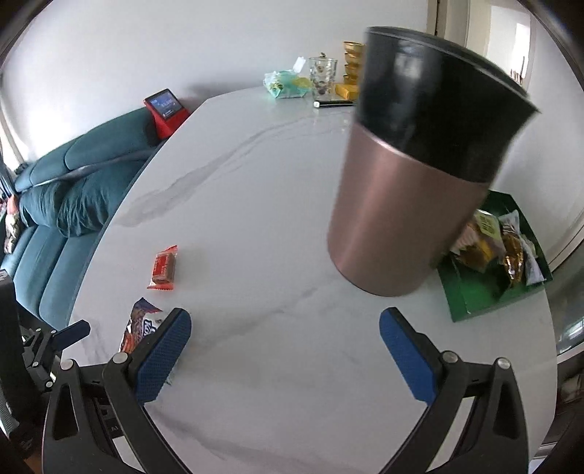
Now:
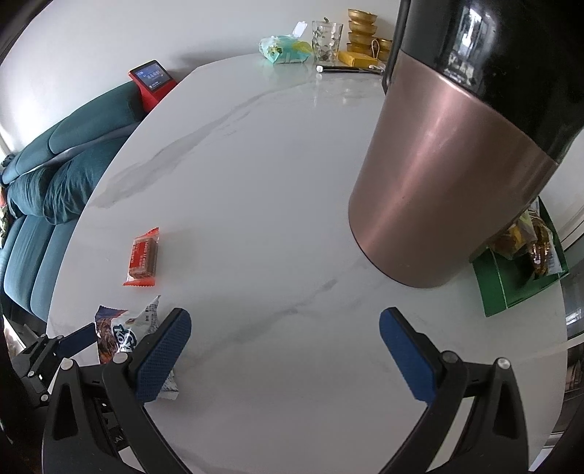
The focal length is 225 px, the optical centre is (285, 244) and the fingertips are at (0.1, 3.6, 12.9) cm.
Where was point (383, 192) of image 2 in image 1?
[347, 222]
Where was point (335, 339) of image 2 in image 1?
[314, 335]
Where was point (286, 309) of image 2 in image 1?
[274, 310]
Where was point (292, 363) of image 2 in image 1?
[277, 353]
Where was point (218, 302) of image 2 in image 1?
[221, 304]
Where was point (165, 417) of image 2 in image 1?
[171, 398]
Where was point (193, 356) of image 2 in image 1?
[198, 345]
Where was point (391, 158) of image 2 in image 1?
[351, 197]
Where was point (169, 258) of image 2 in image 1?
[185, 269]
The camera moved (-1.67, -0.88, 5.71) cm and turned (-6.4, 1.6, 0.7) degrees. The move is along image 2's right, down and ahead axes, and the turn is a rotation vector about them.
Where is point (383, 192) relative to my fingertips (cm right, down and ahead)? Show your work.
Match in image 1: (347, 222)
Lens distortion: too large to triangulate
Depth ~ 14.5 cm
Right of the camera ~ 7.0 cm
Down from the camera ~ -3.7 cm
Offset = (right, down, depth) - fingertips = (7.0, -3.7, 14.5) - (0.1, 3.6, 12.9) = (6.9, -7.3, 1.6) cm
Between the fingers? no
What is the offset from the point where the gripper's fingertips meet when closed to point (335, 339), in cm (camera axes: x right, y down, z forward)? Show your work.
Match in image 1: (314, 335)
Lens distortion: small
Corrected for the turn = (314, 335) rotated by (6.4, -1.6, -0.7) degrees = (308, 306)
Shift in y = 306 - 339 = -33 px
Pixels from centre = 306 - 244 = 62 px
Depth = (focal length * move down - pixels from centre * move ahead) / shift = (225 * (-0.88) - 62 * 5.71) / (-33) = (-198 - 354.02) / (-33) = -552.02 / (-33) = 16.7 cm
Right of the camera ~ 4.1 cm
Down from the camera ~ 7.7 cm
Offset = (right, down, depth) - fingertips = (4.1, 7.7, 16.7) - (0.1, 3.6, 12.9) = (4.0, 4.1, 3.8) cm
Between the fingers? no
